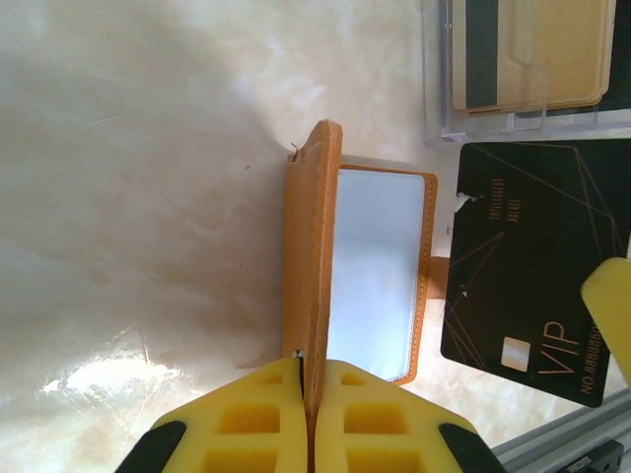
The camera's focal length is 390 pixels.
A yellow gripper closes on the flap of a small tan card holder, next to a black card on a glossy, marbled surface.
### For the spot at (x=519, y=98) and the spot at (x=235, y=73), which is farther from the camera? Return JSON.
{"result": "spot at (x=519, y=98)"}

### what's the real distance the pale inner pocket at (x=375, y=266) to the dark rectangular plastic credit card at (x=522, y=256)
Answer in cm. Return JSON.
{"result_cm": 5.7}

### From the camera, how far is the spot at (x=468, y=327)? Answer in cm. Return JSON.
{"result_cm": 15.4}

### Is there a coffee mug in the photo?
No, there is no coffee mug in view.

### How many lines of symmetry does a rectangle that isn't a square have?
A rectangle that isn't a square has two lines of symmetry.

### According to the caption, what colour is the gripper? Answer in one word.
Yellow

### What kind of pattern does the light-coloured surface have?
Cloudy, marble-like mottling

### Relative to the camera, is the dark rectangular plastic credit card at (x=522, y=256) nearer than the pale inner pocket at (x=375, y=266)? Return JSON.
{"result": true}

